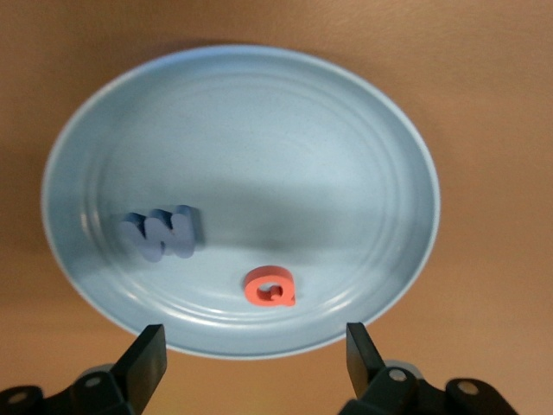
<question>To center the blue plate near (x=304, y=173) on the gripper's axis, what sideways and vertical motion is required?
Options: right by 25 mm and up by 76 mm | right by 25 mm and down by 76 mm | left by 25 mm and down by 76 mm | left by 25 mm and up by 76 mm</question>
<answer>right by 25 mm and up by 76 mm</answer>
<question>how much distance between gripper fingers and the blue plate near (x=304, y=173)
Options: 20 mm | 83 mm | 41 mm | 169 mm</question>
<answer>83 mm</answer>
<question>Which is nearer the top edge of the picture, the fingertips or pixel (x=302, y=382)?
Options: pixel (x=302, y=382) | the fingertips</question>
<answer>the fingertips</answer>
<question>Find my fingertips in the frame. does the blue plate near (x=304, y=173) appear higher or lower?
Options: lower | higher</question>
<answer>higher</answer>
